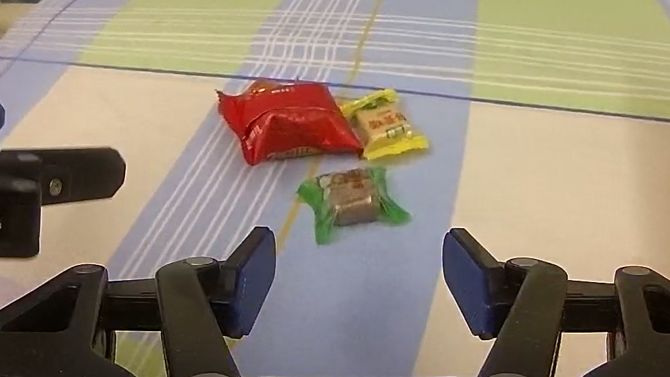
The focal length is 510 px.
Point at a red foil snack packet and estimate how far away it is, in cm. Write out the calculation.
Position in the image: (277, 120)
Opposite edges: (228, 125), (342, 114)
Apparent size = sqrt((342 - 228)^2 + (125 - 114)^2) = 115 px
True size: about 5.6 cm
Distance from the camera = focal length * true size / apparent size = 510 * 5.6 / 115 = 24.8 cm
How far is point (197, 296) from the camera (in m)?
0.08
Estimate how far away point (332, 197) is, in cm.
22.0
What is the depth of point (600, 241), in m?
0.20
